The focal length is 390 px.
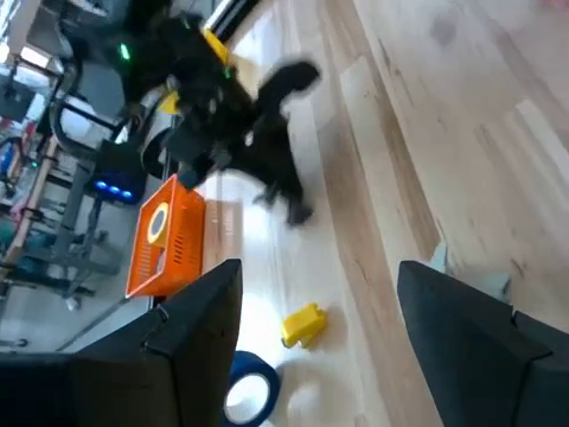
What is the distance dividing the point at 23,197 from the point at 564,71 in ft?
12.819

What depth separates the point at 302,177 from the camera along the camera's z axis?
41.1 cm

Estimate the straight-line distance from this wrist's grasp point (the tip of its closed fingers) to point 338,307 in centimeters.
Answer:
21.3

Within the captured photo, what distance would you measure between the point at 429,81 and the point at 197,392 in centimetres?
31.9

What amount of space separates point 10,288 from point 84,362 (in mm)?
4517

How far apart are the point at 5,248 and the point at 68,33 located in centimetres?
365.1

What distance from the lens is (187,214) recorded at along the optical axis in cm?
53.3

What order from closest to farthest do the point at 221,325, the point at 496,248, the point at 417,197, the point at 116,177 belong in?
1. the point at 221,325
2. the point at 496,248
3. the point at 417,197
4. the point at 116,177

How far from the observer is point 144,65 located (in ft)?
1.039

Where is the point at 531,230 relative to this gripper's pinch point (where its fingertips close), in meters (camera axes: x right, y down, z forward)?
(0.134, -0.010, 0.112)

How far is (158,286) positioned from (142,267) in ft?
0.291

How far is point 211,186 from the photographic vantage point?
0.577 m

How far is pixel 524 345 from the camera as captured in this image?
0.199ft

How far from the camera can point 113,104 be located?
1.039 ft

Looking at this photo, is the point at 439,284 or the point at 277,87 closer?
the point at 439,284

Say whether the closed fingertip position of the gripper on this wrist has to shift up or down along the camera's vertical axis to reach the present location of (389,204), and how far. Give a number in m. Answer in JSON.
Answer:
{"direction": "up", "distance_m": 0.027}

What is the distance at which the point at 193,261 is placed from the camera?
510 mm

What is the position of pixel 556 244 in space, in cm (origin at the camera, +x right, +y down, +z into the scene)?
(15.0, 1.7, 21.0)

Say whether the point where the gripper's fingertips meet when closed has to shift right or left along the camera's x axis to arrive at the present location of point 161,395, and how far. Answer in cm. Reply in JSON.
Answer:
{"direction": "left", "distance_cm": 2.9}

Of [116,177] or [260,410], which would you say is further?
[116,177]

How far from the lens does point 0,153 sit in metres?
3.440

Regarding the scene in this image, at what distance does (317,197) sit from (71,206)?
3536mm

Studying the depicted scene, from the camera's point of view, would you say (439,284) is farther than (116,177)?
No

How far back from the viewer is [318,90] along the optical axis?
44.4 centimetres

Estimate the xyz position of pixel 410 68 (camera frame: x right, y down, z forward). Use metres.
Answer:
(0.113, -0.130, 0.343)

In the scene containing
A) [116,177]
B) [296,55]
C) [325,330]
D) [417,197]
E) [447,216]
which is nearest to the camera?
[447,216]

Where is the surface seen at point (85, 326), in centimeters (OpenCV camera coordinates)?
(-172.3, 98.2, 330.4)
